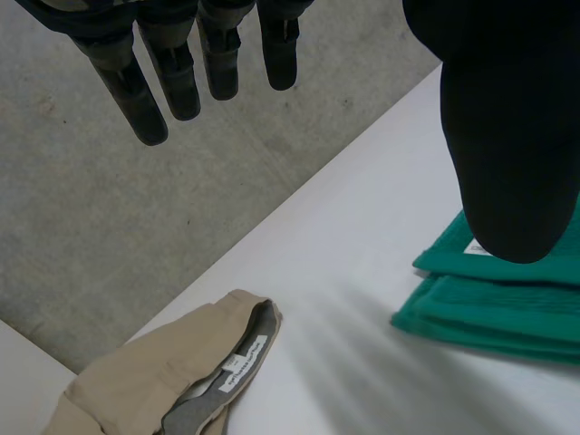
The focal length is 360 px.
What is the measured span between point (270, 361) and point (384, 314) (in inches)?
5.00

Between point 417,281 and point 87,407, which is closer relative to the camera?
point 417,281

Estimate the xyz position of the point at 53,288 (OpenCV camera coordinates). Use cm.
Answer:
(-44.4, 12.7, 65.8)

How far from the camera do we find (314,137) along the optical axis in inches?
30.11

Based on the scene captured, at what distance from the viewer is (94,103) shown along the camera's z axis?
2.060 feet

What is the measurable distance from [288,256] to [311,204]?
0.146 m

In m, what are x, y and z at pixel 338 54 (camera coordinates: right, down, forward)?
(0.101, -0.351, 0.749)

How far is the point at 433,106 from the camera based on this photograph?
625 mm

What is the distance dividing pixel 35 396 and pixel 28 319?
0.454ft

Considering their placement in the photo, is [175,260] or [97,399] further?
[175,260]

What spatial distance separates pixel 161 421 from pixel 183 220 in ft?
1.448

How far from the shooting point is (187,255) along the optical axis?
2.376ft

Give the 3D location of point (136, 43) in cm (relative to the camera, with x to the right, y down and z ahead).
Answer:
(-27.5, -31.5, 62.9)

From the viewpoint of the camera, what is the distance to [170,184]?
2.268ft

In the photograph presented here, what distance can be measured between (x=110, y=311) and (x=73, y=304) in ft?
0.213

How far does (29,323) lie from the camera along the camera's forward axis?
2.153 ft

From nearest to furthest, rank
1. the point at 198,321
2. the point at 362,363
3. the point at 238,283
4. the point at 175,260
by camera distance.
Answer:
the point at 362,363, the point at 198,321, the point at 238,283, the point at 175,260

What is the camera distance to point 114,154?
0.651 metres

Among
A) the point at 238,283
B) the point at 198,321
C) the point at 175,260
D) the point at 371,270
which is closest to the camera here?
the point at 371,270

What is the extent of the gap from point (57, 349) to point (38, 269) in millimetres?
162

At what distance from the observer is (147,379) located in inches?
14.93

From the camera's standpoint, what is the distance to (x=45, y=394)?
61.6 cm

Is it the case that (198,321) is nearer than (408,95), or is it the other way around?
(198,321)
